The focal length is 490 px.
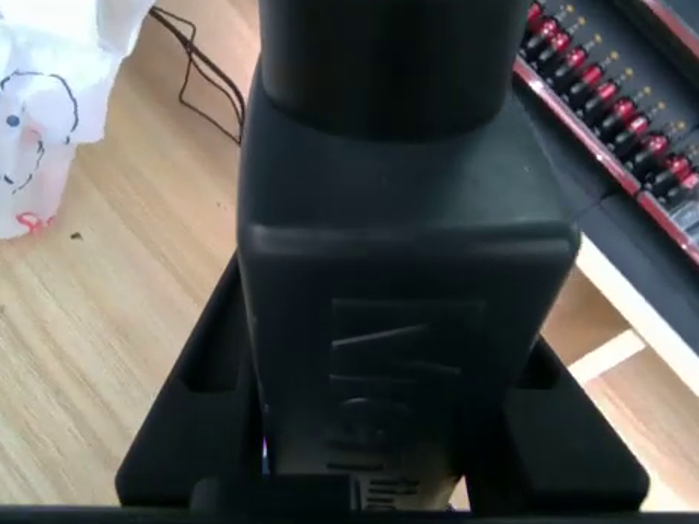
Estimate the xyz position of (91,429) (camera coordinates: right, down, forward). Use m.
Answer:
(-0.101, 0.066, 0.186)

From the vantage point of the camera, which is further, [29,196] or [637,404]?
[637,404]

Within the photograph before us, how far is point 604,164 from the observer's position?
5.197 ft

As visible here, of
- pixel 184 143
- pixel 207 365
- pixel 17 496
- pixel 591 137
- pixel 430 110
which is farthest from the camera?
pixel 591 137

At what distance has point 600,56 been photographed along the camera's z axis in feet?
5.047

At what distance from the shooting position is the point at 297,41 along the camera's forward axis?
5.4 cm

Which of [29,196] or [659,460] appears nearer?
[29,196]

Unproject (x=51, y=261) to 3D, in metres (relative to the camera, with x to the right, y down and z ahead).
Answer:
(-0.139, 0.000, 0.222)

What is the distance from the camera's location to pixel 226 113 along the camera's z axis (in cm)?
48.8

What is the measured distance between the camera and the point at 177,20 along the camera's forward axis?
50.0 centimetres

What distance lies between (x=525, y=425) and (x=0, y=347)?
0.191m

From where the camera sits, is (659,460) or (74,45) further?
(659,460)

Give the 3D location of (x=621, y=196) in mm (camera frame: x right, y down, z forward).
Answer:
(965, -233, 1816)

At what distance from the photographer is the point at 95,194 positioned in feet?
0.903

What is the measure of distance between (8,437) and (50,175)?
118mm

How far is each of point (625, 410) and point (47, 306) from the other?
0.464 metres

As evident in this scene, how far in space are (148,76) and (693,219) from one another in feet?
5.823

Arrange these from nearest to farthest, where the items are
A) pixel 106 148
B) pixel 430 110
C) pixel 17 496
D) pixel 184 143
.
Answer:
pixel 430 110, pixel 17 496, pixel 106 148, pixel 184 143

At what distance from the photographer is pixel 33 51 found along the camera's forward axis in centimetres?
19.9

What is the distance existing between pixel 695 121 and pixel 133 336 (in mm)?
1844

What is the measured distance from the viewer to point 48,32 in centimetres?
20.9

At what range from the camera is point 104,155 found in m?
0.306

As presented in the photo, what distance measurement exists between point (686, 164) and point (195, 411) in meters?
1.842
